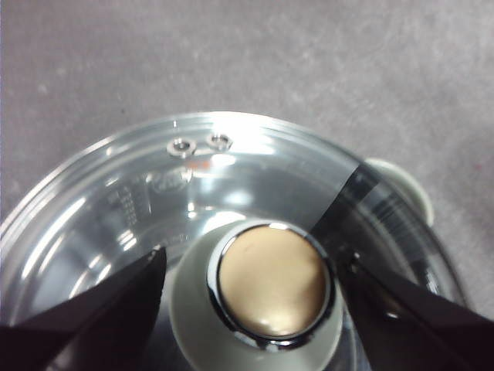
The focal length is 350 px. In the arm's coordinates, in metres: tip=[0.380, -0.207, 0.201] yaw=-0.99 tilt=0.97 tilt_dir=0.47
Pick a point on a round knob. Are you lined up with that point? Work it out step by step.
Round knob: at (270, 290)
Going straight down, the gripper lands at: (252, 257)
Gap right in the picture ≈ 0.005 m
Gap up in the picture ≈ -0.014 m
Picture right, in the arm's axes = (cos(yaw), sin(yaw)) = (cos(-0.99), sin(-0.99)) = (0.549, -0.836)
Picture up, in the arm's axes = (-sin(yaw), cos(yaw)) = (0.836, 0.549)
Move = gap right × picture right + gap up × picture up = 0.005 × (0.549, -0.836) + (-0.014) × (0.836, 0.549) = (-0.009, -0.012) m
New position = tip + move = (0.380, -0.207) + (-0.009, -0.012) = (0.371, -0.219) m
Distance to move = √((-0.009)² + (-0.012)²) = 0.015 m
Lined up (within 0.02 m)? 0.015 < 0.02, so yes
